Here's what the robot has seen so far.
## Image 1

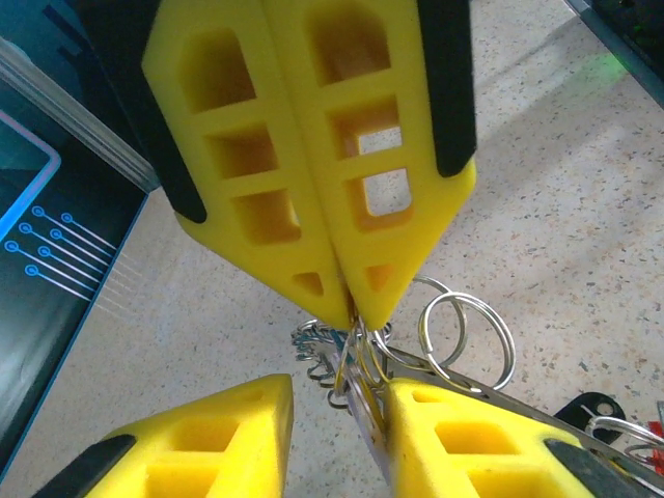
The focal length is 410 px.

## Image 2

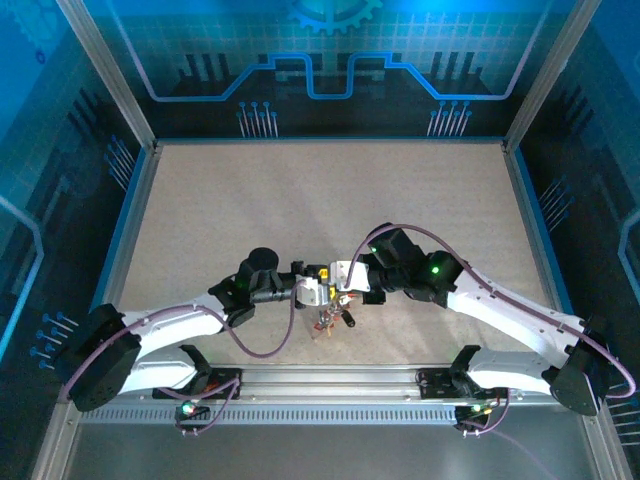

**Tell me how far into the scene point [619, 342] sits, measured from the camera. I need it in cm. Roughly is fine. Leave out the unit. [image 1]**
20

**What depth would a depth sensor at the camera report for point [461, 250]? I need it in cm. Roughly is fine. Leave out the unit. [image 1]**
29

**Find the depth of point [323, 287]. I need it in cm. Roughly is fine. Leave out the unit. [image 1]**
7

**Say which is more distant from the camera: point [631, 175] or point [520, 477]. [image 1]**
point [631, 175]

